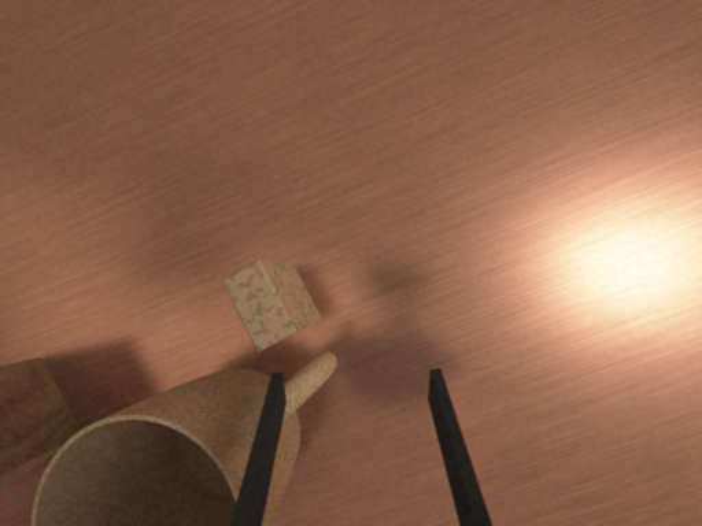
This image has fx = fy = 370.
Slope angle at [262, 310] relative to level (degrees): 0
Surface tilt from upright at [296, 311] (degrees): 0
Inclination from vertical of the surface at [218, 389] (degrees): 2
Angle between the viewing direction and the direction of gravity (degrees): 7
